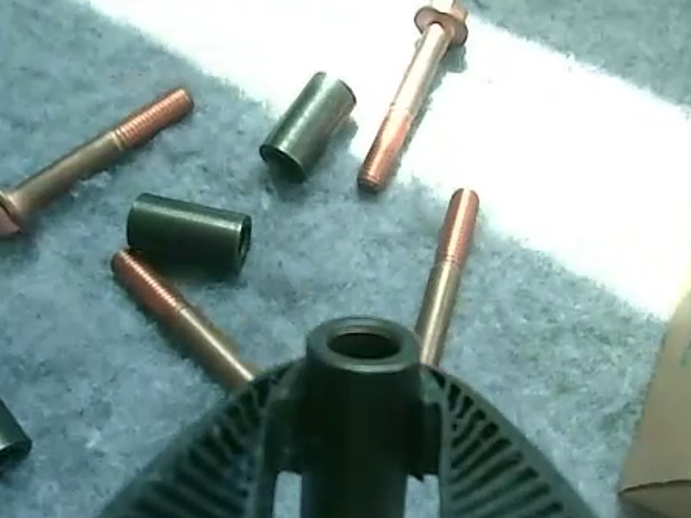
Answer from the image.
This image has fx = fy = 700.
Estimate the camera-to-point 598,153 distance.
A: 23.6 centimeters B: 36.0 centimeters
A
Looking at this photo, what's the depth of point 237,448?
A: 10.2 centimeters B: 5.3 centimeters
A
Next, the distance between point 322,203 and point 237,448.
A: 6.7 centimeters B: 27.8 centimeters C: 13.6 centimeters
C
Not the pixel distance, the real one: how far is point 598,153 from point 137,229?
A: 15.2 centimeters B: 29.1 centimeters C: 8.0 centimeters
A
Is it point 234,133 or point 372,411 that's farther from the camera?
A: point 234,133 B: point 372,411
A
